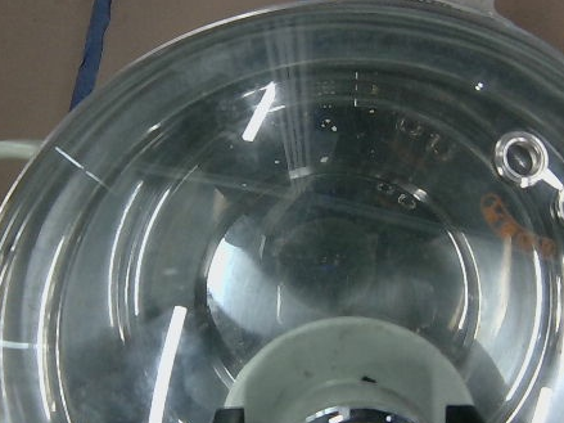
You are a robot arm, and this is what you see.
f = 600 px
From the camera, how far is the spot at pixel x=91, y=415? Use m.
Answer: The depth is 0.206 m.
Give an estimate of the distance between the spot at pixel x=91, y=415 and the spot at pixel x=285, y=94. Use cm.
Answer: roughly 12.8 cm
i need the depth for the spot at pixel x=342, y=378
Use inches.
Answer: 6.1 in, roughly.
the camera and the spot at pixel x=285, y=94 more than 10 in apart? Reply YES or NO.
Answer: NO
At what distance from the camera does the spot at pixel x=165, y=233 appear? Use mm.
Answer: I'd say 212 mm.
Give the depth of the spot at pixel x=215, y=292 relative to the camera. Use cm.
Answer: About 22.0 cm from the camera.
